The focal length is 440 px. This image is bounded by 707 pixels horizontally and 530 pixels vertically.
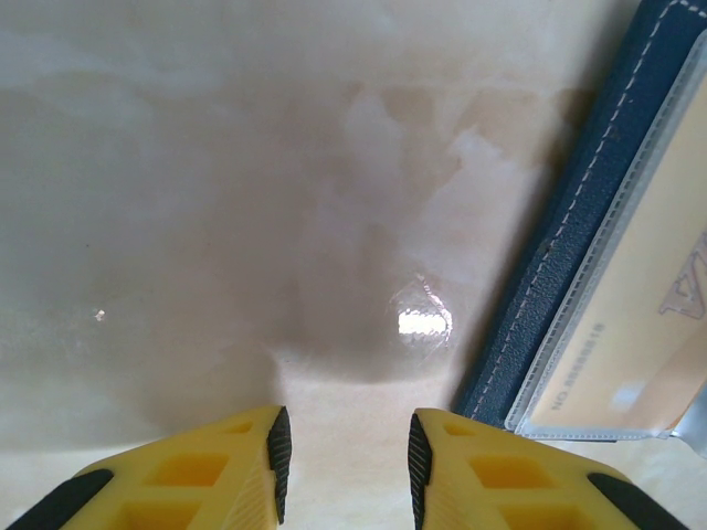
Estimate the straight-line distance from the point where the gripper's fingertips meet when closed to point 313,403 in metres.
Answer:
0.011

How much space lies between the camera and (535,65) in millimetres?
81

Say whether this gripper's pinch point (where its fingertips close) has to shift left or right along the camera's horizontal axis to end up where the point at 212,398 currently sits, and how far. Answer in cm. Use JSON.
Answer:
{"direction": "left", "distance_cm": 2.9}

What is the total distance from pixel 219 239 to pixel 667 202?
0.092 meters

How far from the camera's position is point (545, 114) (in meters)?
0.086

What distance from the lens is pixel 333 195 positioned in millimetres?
82

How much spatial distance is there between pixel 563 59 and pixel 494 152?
0.021 metres

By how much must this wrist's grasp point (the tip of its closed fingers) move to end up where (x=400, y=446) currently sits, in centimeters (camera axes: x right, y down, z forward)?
(1.3, 1.2, 2.0)

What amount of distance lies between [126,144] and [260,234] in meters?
0.026

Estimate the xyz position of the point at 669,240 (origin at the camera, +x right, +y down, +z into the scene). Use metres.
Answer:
(0.071, -0.006, 0.095)

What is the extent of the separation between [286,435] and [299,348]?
0.018 meters

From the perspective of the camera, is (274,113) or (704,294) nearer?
(274,113)

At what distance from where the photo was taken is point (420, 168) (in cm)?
8.4

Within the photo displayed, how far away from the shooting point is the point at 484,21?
0.076 metres

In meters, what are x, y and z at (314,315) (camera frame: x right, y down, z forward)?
(-0.007, 0.010, 0.091)

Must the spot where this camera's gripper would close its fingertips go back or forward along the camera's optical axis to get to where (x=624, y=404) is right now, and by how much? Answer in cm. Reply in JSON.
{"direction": "forward", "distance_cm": 2.0}

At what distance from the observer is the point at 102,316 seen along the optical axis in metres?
0.080

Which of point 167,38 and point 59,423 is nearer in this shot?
point 167,38

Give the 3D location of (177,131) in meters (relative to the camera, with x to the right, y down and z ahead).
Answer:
(-0.028, -0.022, 0.071)

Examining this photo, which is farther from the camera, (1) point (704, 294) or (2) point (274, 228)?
(1) point (704, 294)

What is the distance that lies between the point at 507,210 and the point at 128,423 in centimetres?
9.2

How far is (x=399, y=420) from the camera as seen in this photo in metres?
0.109

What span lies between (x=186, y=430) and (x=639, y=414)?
117 millimetres

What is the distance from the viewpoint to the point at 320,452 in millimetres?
107

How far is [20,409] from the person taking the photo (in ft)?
0.272
